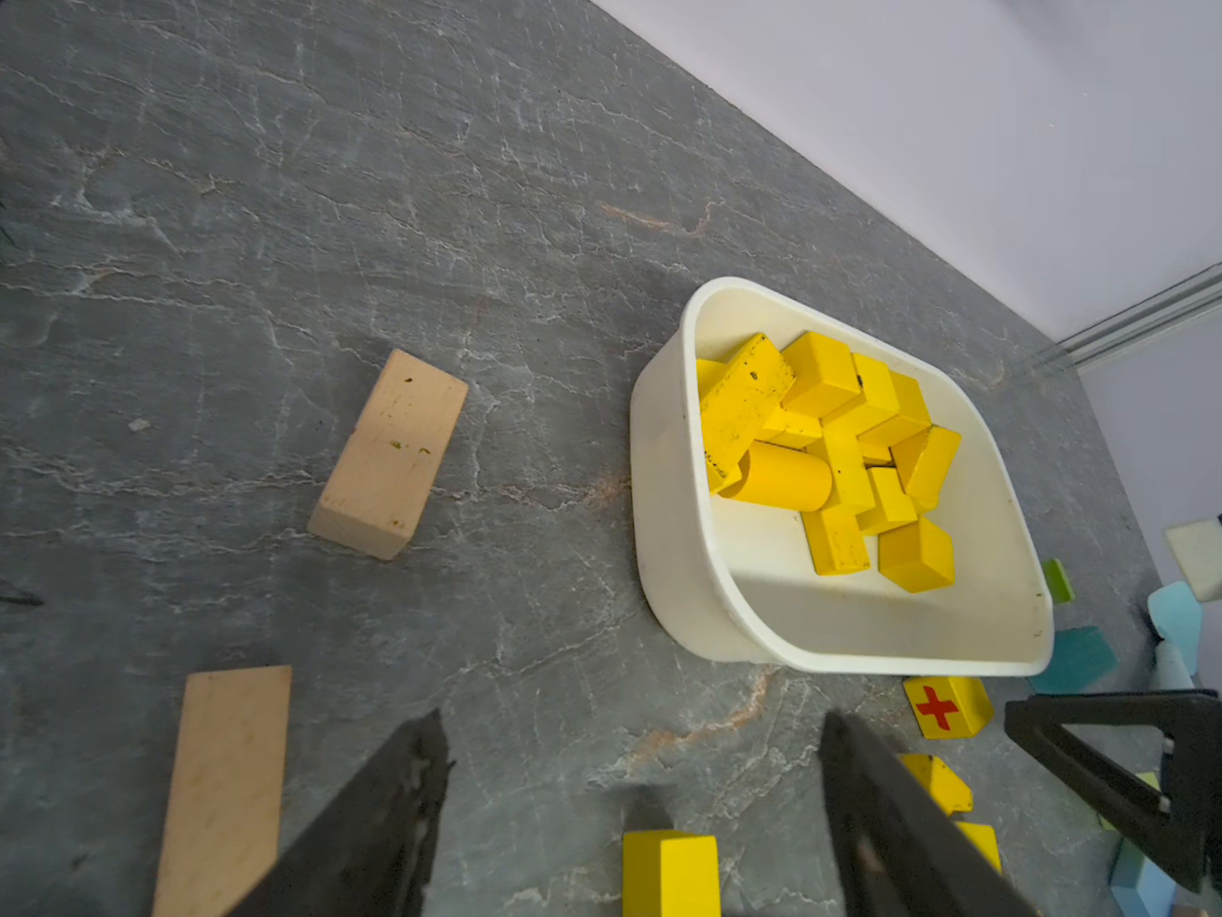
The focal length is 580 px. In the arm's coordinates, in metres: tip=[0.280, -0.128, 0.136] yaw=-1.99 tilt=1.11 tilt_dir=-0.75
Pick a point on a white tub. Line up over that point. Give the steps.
White tub: pixel (707, 587)
Spot straight below the gripper: (404, 772)
Error right in the picture ≈ 0.078 m
Error up in the picture ≈ 0.053 m
Picture right, in the arm's axes = (cos(yaw), sin(yaw)) = (cos(-1.99), sin(-1.99)) = (-0.407, -0.913)
Picture up, in the arm's axes = (-sin(yaw), cos(yaw)) = (0.913, -0.407)
Move = error right × picture right + error up × picture up = 0.078 × (-0.407, -0.913) + 0.053 × (0.913, -0.407) = (0.017, -0.093) m
Goal = tip + move = (0.280, -0.128) + (0.017, -0.093) = (0.297, -0.221) m
Length of the move = √(0.017² + (-0.093)²) = 0.095 m
Already lined up (within 0.02 m)? 0.095 ≥ 0.02, so no
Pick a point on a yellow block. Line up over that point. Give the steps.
Yellow block: pixel (672, 865)
Spot straight below the gripper: (404, 772)
Error right in the picture ≈ 0.084 m
Error up in the picture ≈ -0.025 m
Picture right, in the arm's axes = (cos(yaw), sin(yaw)) = (cos(-1.99), sin(-1.99)) = (-0.407, -0.913)
Picture up, in the arm's axes = (-sin(yaw), cos(yaw)) = (0.913, -0.407)
Move = error right × picture right + error up × picture up = 0.084 × (-0.407, -0.913) + (-0.025) × (0.913, -0.407) = (-0.057, -0.067) m
Goal = tip + move = (0.280, -0.128) + (-0.057, -0.067) = (0.223, -0.195) m
Length of the move = √((-0.057)² + (-0.067)²) = 0.088 m
Already lined up (within 0.02 m)? 0.088 ≥ 0.02, so no
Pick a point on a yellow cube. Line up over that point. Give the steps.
Yellow cube: pixel (821, 358)
Spot straight below the gripper: (404, 772)
Error right in the picture ≈ 0.156 m
Error up in the picture ≈ 0.173 m
Picture right, in the arm's axes = (cos(yaw), sin(yaw)) = (cos(-1.99), sin(-1.99)) = (-0.407, -0.913)
Picture up, in the arm's axes = (-sin(yaw), cos(yaw)) = (0.913, -0.407)
Move = error right × picture right + error up × picture up = 0.156 × (-0.407, -0.913) + 0.173 × (0.913, -0.407) = (0.094, -0.213) m
Goal = tip + move = (0.280, -0.128) + (0.094, -0.213) = (0.374, -0.341) m
Length of the move = √(0.094² + (-0.213)²) = 0.233 m
Already lined up (within 0.02 m)? 0.233 ≥ 0.02, so no
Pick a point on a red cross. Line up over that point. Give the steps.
Red cross: pixel (935, 708)
Spot straight below the gripper: (404, 772)
Error right in the picture ≈ 0.271 m
Error up in the picture ≈ 0.032 m
Picture right, in the arm's axes = (cos(yaw), sin(yaw)) = (cos(-1.99), sin(-1.99)) = (-0.407, -0.913)
Picture up, in the arm's axes = (-sin(yaw), cos(yaw)) = (0.913, -0.407)
Move = error right × picture right + error up × picture up = 0.271 × (-0.407, -0.913) + 0.032 × (0.913, -0.407) = (-0.081, -0.260) m
Goal = tip + move = (0.280, -0.128) + (-0.081, -0.260) = (0.199, -0.388) m
Length of the move = √((-0.081)² + (-0.260)²) = 0.272 m
Already lined up (within 0.02 m)? 0.272 ≥ 0.02, so no
